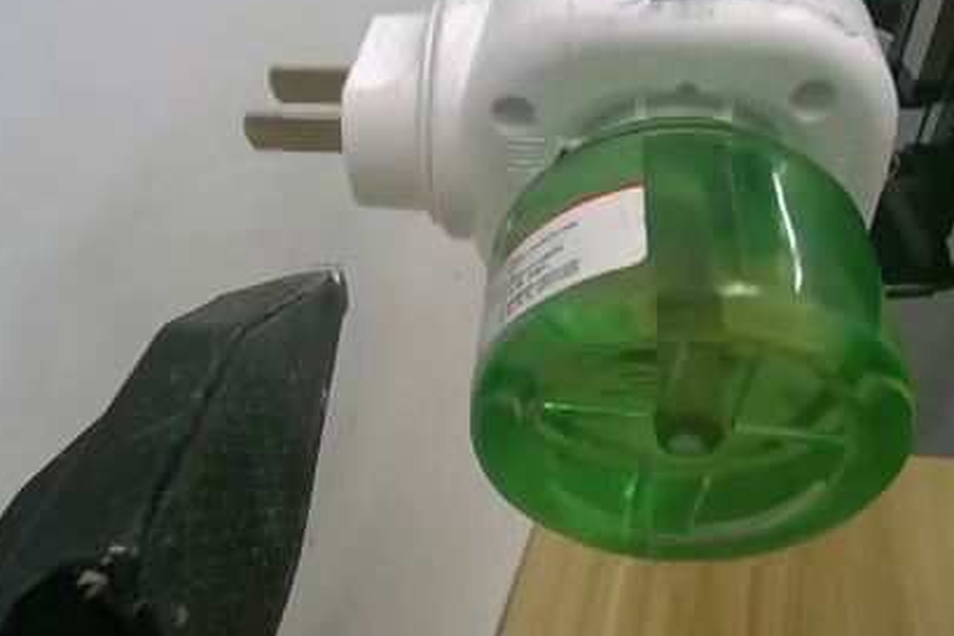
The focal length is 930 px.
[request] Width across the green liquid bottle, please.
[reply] I'd say 0.037m.
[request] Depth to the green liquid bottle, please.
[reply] Roughly 0.081m.
